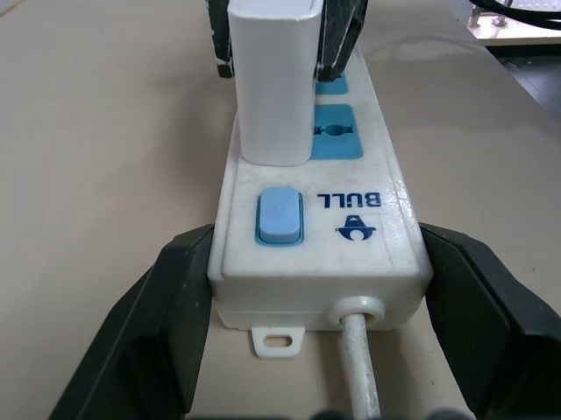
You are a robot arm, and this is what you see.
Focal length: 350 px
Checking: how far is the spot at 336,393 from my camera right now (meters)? 0.095
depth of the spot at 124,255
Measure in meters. 0.126
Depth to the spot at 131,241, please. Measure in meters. 0.130
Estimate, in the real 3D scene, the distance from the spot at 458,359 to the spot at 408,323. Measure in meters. 0.031
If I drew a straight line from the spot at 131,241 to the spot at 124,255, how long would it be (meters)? 0.006
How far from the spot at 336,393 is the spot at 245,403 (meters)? 0.025
